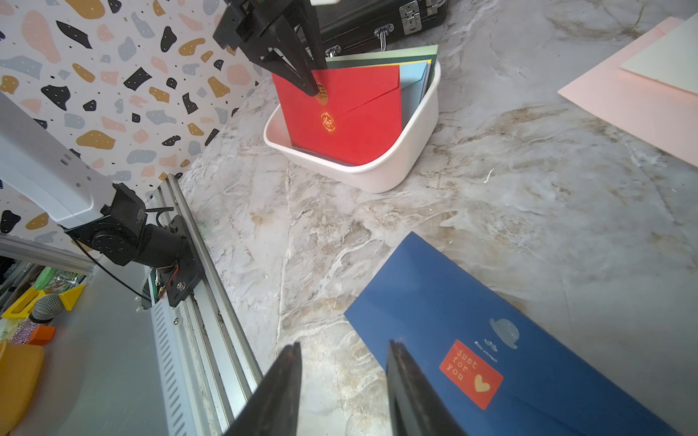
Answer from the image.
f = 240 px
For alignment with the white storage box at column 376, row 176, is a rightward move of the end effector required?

Yes

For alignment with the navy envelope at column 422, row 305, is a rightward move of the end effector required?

Yes

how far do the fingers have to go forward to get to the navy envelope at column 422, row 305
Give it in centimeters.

10.3

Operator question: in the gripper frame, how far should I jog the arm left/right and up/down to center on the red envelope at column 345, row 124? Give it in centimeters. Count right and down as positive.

(-0.1, -4.7)

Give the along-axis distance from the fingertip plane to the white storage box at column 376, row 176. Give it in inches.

7.4

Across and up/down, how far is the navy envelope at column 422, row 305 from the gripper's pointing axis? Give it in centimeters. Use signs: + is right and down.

(7.0, 7.9)

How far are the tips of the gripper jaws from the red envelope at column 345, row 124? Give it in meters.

0.260

